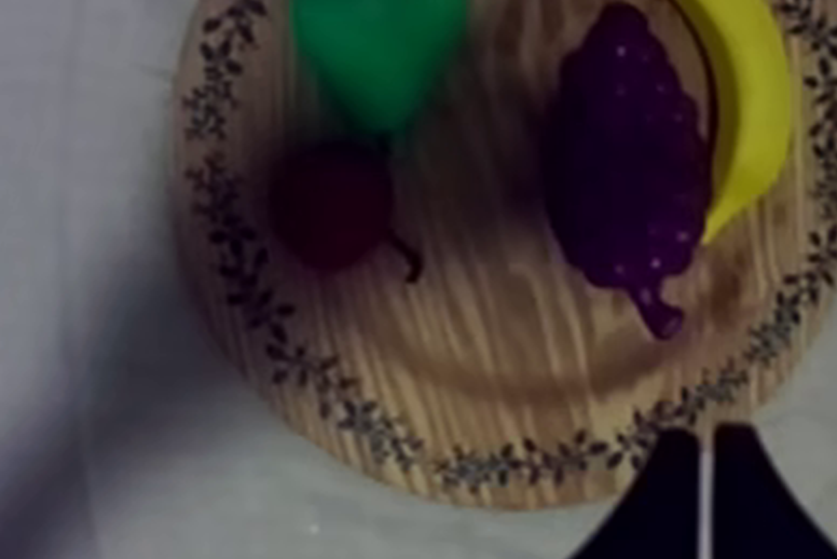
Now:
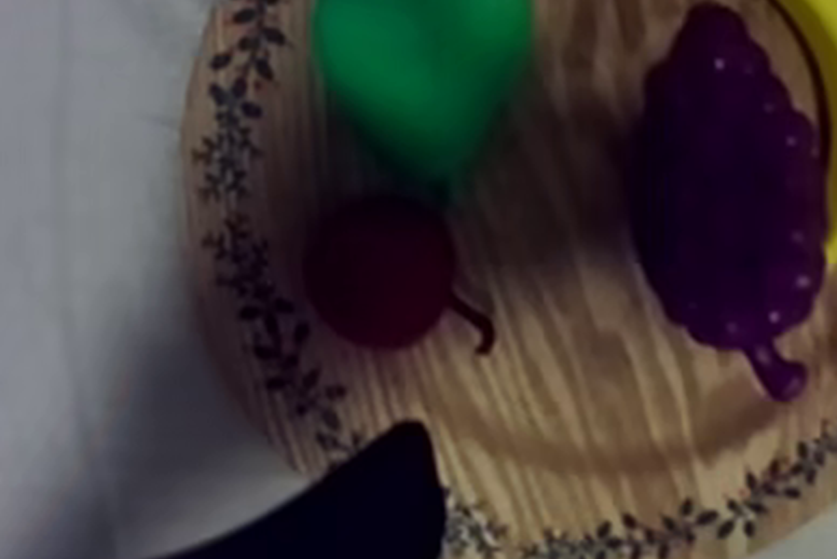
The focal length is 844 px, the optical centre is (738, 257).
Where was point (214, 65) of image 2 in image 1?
[205, 28]
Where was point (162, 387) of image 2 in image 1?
[138, 300]
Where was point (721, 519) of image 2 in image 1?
[611, 450]
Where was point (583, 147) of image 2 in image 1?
[506, 118]
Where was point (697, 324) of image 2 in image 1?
[591, 267]
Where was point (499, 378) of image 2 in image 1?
[424, 309]
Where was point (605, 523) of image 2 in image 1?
[508, 445]
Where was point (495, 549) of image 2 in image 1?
[411, 460]
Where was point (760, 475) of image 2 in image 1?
[646, 414]
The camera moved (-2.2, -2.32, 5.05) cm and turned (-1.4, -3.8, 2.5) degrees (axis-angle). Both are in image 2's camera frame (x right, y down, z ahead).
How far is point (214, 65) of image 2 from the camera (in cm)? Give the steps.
In image 1: (205, 28)
Lens distortion: too large to triangulate
Estimated depth: about 21.8 cm
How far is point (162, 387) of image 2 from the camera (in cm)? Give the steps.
In image 1: (138, 300)
Lens distortion: too large to triangulate
Estimated depth: about 23.0 cm
